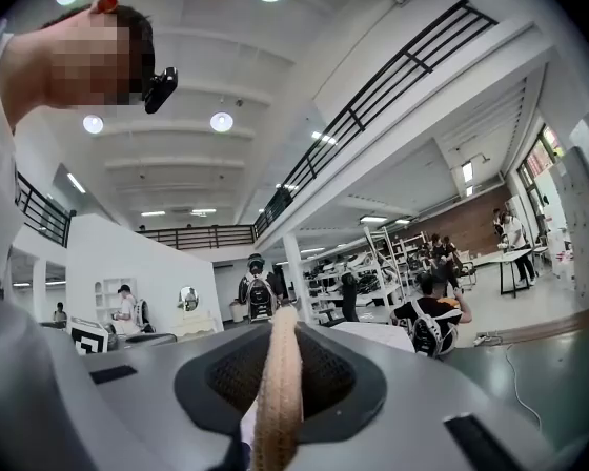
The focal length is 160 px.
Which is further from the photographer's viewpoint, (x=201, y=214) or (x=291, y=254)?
(x=201, y=214)

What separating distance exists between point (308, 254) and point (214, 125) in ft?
18.111

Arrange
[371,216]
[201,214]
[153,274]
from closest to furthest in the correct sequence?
[153,274]
[371,216]
[201,214]

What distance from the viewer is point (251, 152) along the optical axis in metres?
5.493

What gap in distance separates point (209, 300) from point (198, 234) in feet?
8.815

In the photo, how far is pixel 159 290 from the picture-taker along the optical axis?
276.0cm

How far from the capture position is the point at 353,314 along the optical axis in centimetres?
190.7

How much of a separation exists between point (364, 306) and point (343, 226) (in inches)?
118.00

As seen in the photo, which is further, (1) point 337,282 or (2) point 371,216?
(2) point 371,216

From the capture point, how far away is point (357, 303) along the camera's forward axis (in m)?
3.218

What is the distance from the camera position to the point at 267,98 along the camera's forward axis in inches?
152.18

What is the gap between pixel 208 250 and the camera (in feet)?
16.380

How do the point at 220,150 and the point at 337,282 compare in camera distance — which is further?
the point at 220,150

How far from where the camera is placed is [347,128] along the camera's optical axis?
238.3 centimetres

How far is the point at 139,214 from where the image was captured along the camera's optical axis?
6122mm

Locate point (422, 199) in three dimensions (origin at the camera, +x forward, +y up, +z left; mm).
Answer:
(4267, 1177, -3998)

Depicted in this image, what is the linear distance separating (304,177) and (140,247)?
13.620ft

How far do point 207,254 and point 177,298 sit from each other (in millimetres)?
2148

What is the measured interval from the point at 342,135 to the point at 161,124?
508.9 centimetres

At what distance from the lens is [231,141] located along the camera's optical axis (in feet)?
16.600

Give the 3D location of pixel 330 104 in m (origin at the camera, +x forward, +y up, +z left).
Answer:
(2.680, 2.603, -0.746)

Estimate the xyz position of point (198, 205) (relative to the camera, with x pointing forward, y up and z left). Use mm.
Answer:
(7457, 1624, 4983)

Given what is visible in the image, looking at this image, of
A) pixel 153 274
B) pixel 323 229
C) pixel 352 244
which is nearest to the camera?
pixel 352 244
